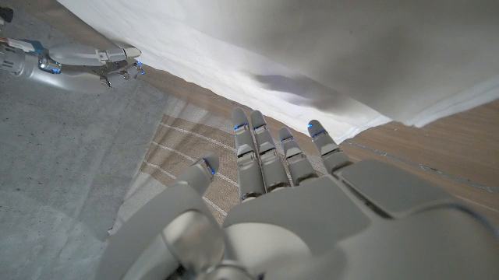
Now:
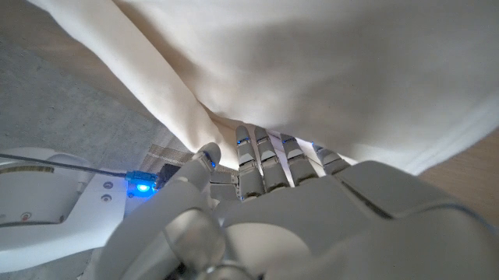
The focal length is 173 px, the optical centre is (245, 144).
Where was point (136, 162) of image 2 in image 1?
[150, 132]
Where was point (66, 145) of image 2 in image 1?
[85, 115]
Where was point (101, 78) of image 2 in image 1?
[107, 44]
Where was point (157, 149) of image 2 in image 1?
[169, 120]
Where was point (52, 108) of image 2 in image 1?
hidden
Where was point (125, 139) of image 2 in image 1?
[138, 109]
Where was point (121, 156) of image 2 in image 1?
[135, 126]
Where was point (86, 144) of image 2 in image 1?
[102, 114]
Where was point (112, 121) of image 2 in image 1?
[124, 91]
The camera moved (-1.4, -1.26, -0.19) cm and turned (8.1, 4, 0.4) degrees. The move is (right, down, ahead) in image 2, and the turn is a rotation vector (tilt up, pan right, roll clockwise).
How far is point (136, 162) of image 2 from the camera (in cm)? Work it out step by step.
Match in image 1: (150, 132)
Lens distortion: small
With the camera's turn undone = (150, 132) rotated by (-8.1, -4, -0.4) degrees = (134, 157)
Shift in y = 157 − 162 = -5 px, too small to triangulate
Depth ≈ 95.6 cm
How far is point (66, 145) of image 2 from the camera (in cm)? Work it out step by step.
Match in image 1: (85, 115)
Lens distortion: small
With the camera's turn undone = (85, 115) rotated by (-8.1, -4, -0.4) degrees = (63, 140)
Shift in y = 140 − 145 = -5 px, too small to triangulate
Depth ≈ 71.5 cm
